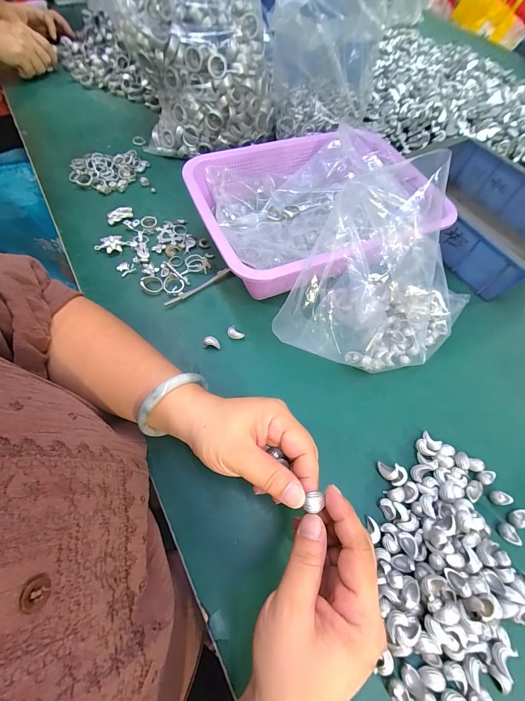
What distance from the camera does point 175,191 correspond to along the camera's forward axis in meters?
0.462

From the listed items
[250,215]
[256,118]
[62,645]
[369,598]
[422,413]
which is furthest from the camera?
[256,118]

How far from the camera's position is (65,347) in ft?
0.850

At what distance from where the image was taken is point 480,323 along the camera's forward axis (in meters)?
0.387

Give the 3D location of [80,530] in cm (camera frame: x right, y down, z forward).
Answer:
(-10.1, 10.0, 16.3)

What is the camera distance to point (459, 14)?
1.308 m

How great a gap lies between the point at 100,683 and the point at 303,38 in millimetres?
680

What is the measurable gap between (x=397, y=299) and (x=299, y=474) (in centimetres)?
26.0

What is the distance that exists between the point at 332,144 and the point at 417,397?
1.202 ft

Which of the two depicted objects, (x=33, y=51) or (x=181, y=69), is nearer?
(x=181, y=69)

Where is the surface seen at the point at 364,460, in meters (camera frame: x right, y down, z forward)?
(0.102, 0.110, 0.293)

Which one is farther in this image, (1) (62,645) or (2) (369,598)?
(2) (369,598)

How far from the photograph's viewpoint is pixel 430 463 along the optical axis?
0.287 meters

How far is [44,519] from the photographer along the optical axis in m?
0.150

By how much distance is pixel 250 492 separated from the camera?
276mm

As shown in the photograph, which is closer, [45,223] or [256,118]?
[256,118]

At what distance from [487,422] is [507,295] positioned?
0.204 meters

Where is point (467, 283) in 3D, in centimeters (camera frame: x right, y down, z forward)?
(29.1, -9.4, 41.5)

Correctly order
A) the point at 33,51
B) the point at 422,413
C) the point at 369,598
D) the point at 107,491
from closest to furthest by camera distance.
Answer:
the point at 369,598 < the point at 107,491 < the point at 422,413 < the point at 33,51

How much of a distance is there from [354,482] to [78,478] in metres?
0.234

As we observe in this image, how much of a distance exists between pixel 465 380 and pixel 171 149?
0.563 metres

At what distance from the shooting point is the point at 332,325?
1.065ft

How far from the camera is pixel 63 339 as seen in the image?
260mm
